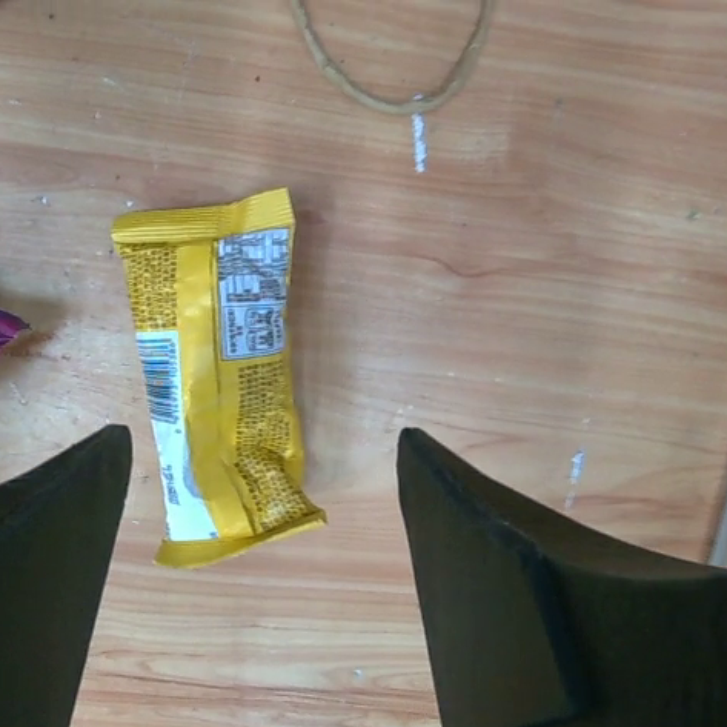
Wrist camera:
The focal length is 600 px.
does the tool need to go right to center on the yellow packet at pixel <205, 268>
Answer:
no
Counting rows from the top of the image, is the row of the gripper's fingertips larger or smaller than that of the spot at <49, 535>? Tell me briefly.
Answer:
The row number is smaller for the gripper's fingertips.
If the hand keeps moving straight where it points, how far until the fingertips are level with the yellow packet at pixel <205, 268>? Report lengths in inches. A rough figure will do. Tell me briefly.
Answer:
Approx. 3 inches.
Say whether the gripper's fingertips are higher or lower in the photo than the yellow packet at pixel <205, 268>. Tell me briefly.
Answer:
In the photo, the gripper's fingertips appear lower than the yellow packet at pixel <205, 268>.
